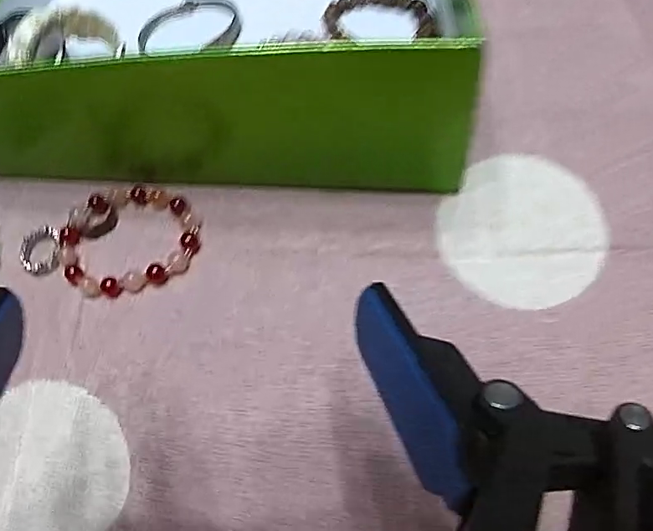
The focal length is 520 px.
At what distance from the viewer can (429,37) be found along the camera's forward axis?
23.5cm

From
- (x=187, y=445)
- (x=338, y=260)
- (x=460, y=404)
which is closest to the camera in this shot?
(x=460, y=404)

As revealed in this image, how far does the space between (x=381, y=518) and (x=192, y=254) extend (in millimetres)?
121

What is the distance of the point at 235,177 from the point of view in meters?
0.203

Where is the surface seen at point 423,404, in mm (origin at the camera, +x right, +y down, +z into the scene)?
(18, 24, 88)

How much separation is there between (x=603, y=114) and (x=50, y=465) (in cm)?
27.3

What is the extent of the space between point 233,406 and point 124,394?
1.58 inches

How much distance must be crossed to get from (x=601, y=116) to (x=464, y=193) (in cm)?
8.6

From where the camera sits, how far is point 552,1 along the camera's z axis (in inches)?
9.99

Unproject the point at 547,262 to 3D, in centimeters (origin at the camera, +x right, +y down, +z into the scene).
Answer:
(8.5, 0.3, 18.5)

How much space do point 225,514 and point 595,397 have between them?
127mm

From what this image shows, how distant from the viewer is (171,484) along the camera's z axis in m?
0.156

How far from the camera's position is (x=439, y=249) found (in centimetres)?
19.2

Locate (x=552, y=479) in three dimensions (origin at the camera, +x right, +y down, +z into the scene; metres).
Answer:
(0.039, 0.036, 0.075)

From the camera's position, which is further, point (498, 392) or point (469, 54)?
point (469, 54)

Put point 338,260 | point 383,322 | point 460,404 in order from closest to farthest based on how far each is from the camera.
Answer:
point 460,404
point 383,322
point 338,260

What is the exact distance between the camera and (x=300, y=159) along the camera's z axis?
0.621ft

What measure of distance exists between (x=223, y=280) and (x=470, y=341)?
0.307ft

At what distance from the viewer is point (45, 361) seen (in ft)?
0.584

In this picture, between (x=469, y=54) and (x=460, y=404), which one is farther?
(x=469, y=54)

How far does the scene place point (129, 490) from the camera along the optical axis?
15.5 cm

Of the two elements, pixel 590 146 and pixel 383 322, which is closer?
pixel 383 322

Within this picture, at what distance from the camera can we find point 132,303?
18.9 centimetres
